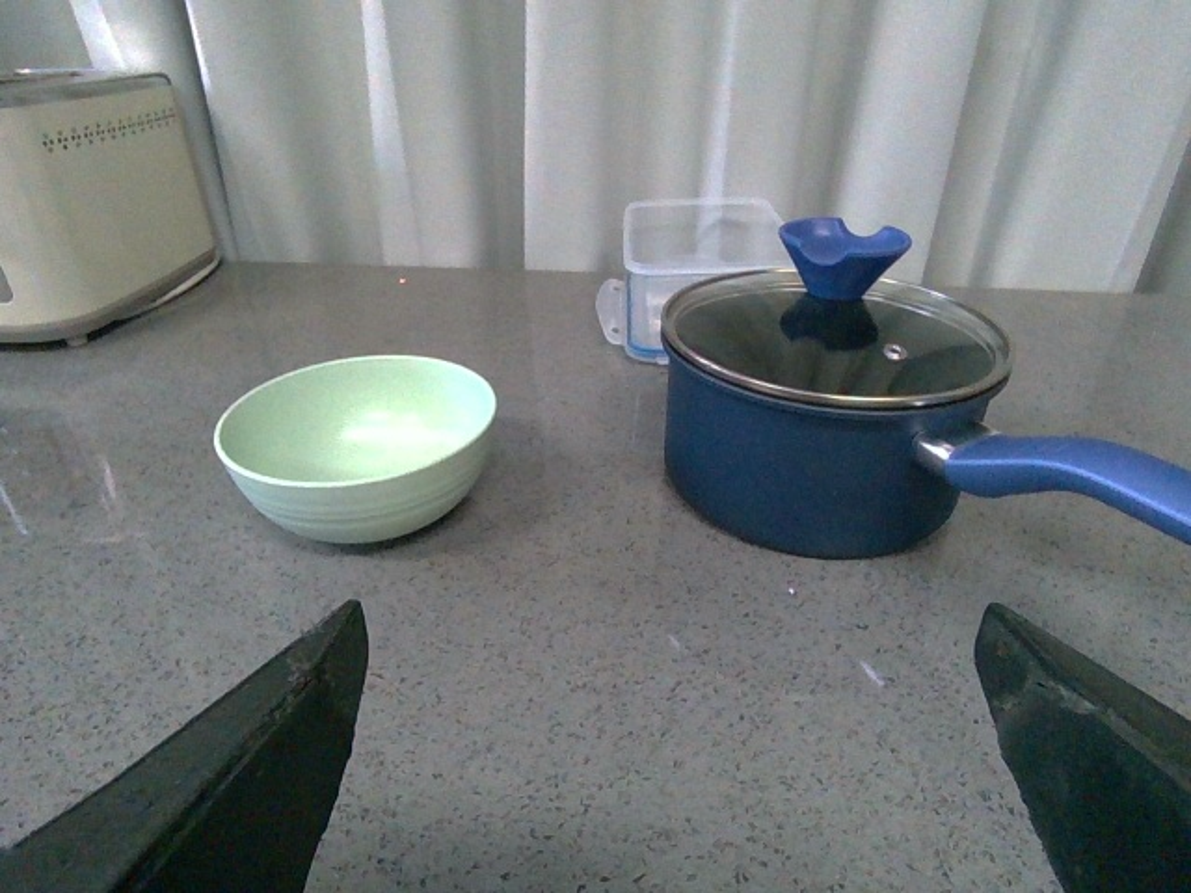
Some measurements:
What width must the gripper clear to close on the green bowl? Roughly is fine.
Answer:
12 cm
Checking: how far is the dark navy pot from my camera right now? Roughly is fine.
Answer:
31 cm
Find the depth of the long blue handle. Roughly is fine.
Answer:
26 cm
